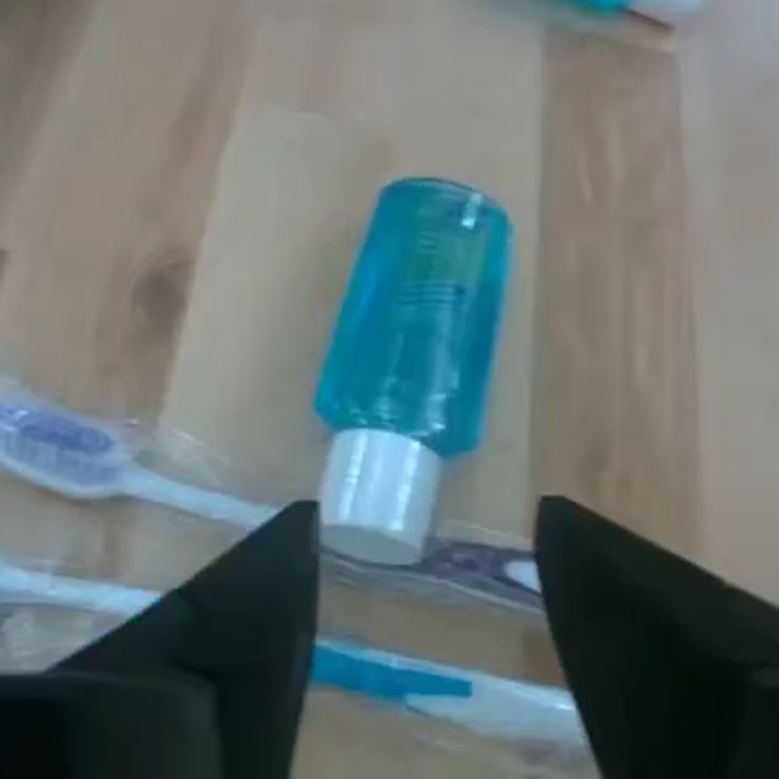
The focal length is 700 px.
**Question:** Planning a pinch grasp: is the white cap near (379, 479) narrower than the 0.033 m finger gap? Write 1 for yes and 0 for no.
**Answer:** 1

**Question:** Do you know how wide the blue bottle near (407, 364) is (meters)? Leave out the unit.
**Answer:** 0.035

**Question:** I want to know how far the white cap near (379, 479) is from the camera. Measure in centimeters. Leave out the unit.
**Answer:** 13.6

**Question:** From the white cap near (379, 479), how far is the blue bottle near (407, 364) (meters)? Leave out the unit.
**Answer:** 0.025

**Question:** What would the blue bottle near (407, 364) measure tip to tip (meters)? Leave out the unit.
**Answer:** 0.090

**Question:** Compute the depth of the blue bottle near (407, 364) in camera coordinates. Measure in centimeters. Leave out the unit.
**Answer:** 14.5

